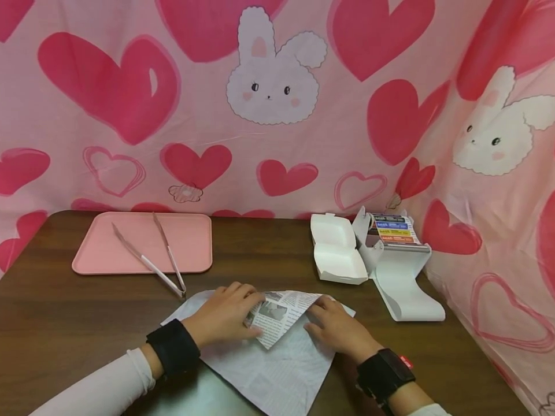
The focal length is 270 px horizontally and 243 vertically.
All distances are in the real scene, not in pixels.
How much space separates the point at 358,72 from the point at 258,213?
46.9 centimetres

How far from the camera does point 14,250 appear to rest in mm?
540

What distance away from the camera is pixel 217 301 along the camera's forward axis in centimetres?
47.2

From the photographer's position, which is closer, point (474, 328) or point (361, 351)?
point (361, 351)

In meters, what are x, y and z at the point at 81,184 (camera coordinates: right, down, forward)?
(-0.478, -0.063, 0.614)

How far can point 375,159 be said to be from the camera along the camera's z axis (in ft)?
2.291

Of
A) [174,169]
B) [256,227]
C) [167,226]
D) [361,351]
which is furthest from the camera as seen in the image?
[256,227]

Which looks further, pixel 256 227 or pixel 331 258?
pixel 256 227

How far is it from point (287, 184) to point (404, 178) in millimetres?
384

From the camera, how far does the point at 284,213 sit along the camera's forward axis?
0.835 m

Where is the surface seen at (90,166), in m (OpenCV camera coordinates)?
(-0.440, -0.108, 0.592)

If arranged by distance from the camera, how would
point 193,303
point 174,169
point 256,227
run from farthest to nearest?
point 256,227
point 174,169
point 193,303

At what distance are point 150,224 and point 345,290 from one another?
1.693ft

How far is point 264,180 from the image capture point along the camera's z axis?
691 millimetres

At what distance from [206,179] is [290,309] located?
0.380 m

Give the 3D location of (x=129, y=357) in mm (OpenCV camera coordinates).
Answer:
(-200, 225, 347)

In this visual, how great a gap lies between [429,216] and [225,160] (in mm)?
539

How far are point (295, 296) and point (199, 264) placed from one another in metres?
0.233

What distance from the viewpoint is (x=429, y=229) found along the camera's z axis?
739 mm

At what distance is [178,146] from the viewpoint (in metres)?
0.570

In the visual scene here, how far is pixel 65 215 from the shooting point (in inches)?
26.91

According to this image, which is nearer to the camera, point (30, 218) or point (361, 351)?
point (361, 351)

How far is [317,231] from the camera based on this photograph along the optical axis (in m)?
0.784
